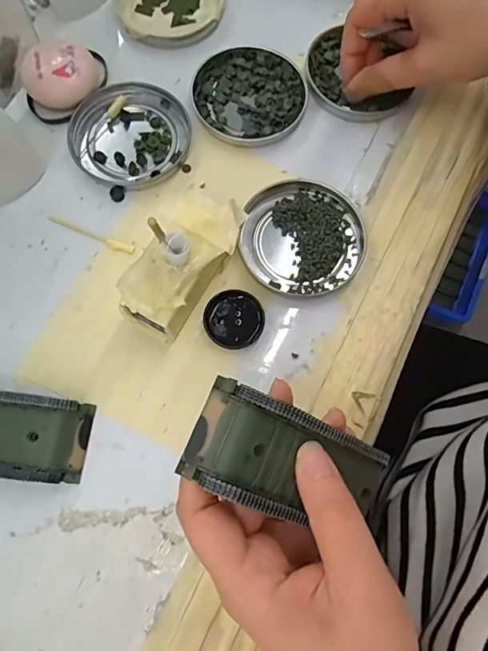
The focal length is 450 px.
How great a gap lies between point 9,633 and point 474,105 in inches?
16.66

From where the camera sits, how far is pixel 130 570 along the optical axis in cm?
23.5

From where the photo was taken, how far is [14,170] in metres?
0.276

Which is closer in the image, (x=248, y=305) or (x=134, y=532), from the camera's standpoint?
(x=134, y=532)

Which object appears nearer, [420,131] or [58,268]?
[58,268]

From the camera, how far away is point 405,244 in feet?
0.952

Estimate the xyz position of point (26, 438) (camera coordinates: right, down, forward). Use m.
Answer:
(-0.116, 0.060, 0.238)

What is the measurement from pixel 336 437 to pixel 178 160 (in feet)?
0.689

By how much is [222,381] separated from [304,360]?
3.59 inches

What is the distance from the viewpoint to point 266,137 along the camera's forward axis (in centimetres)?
30.1

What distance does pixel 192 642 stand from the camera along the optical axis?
222 millimetres

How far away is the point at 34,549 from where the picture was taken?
0.236 metres

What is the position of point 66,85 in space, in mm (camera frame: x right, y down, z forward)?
(-117, -158, 295)

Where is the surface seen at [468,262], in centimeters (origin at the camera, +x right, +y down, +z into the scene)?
(55.6, -15.5, 111.0)

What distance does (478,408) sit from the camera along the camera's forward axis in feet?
1.279

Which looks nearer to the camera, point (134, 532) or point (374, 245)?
point (134, 532)

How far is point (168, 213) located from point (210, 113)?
0.104 meters

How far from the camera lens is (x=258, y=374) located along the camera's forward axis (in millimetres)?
266

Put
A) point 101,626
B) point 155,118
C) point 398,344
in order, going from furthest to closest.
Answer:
1. point 155,118
2. point 398,344
3. point 101,626

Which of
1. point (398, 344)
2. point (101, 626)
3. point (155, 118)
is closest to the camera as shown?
point (101, 626)

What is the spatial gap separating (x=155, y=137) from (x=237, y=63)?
0.278ft

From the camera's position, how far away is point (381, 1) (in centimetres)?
26.8

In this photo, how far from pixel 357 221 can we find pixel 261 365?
112mm
